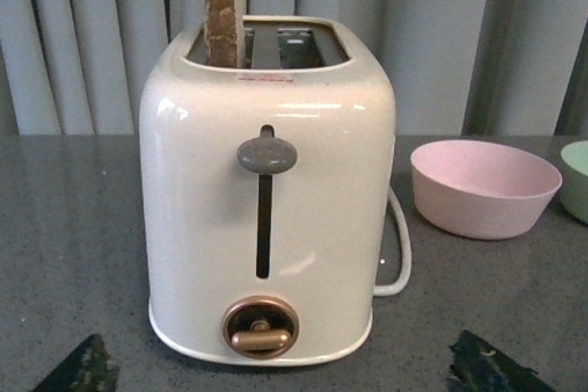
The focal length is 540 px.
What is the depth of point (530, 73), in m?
0.596
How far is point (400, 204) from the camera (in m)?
0.480
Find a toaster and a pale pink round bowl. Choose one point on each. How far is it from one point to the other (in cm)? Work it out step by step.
Toaster: pixel (267, 156), depth: about 20.3 cm
Pale pink round bowl: pixel (478, 197), depth: about 39.7 cm
Gap across the image: about 17.3 cm
Depth gap = 39.7 - 20.3 = 19.4 cm
Straight-line distance = sqrt(gap across the image^2 + depth gap^2) = sqrt(17.3^2 + 19.4^2) = 26.0 cm
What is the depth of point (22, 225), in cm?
45.2
